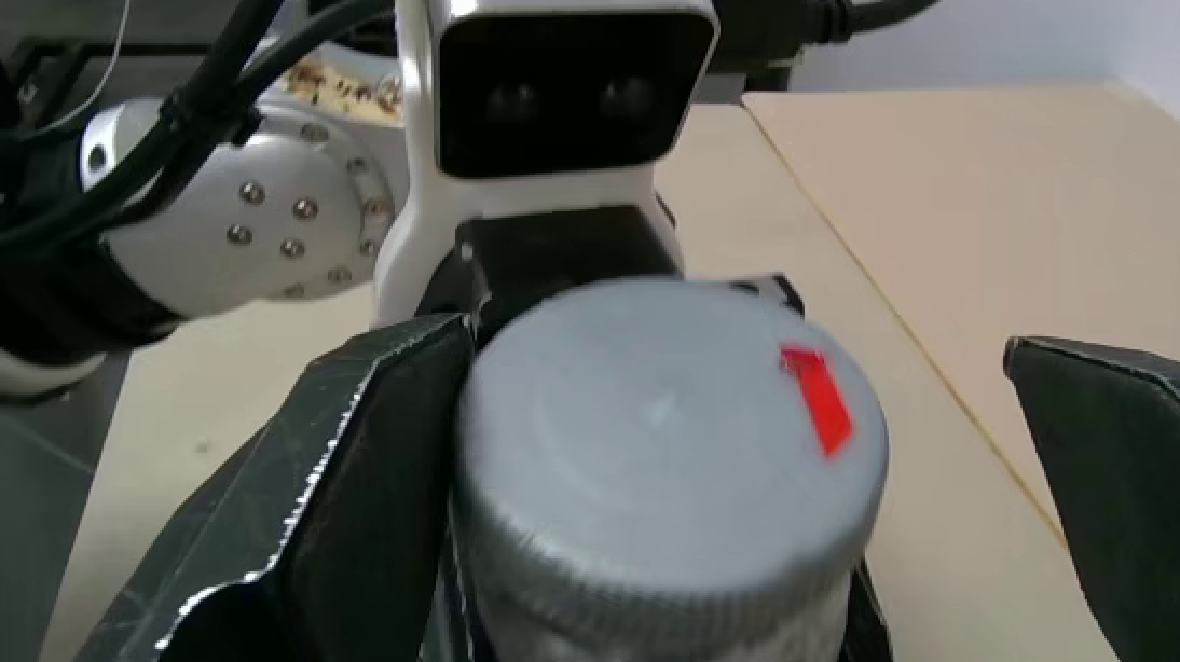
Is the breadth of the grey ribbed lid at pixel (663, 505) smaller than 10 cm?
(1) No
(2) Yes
2
